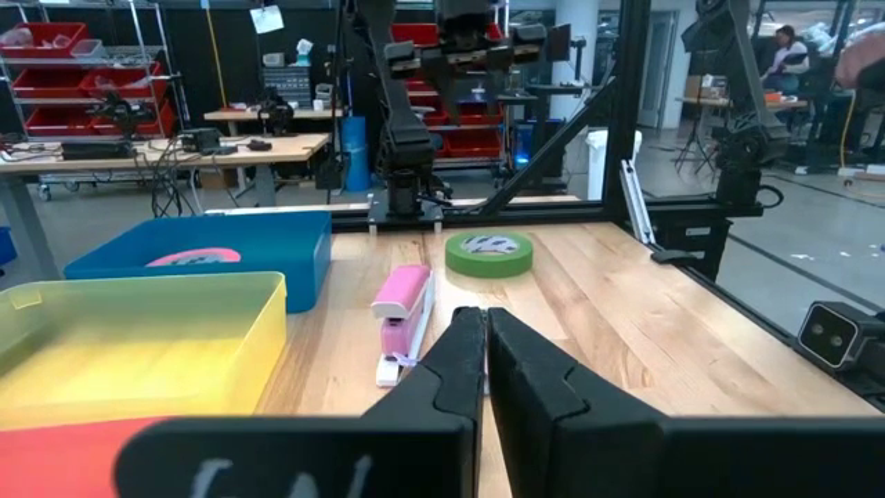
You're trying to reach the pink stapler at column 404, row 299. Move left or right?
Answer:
Left.
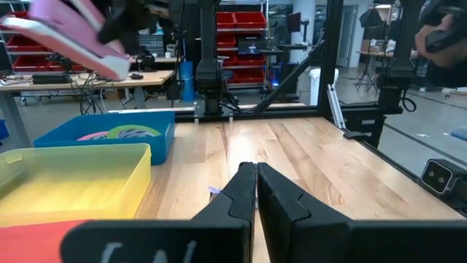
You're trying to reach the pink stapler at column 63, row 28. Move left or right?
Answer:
Left.
